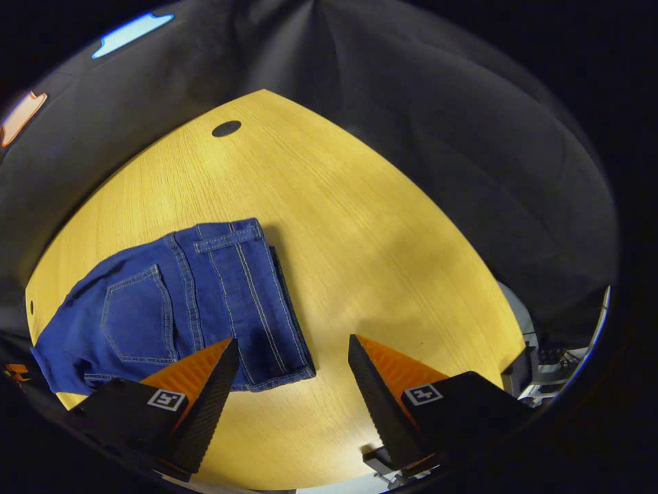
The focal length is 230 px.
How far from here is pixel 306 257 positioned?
0.209m

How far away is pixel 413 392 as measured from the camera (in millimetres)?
68

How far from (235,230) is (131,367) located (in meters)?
0.220

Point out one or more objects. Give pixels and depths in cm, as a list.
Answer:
- grommet (226, 128): 28.4 cm
- jeans (181, 309): 16.7 cm

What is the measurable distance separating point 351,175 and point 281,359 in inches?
9.05

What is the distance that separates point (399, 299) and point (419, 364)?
0.339 feet

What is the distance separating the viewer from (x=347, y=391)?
0.164 meters

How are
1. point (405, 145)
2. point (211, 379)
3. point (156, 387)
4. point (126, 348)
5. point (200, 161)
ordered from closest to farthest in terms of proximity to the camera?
point (156, 387), point (211, 379), point (126, 348), point (200, 161), point (405, 145)

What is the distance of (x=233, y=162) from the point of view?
25.2cm

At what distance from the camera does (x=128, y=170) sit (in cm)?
26.1

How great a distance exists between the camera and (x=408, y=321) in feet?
0.633

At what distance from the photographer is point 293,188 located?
9.34 inches

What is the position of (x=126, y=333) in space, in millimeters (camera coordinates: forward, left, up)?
(145, 216, -109)

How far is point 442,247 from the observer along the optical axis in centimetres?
22.3

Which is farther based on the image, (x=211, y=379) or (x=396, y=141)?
(x=396, y=141)

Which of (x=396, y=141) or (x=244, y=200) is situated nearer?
(x=244, y=200)

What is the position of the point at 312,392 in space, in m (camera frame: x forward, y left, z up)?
(0.162, 0.008, -0.152)

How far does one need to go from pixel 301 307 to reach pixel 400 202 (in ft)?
0.547
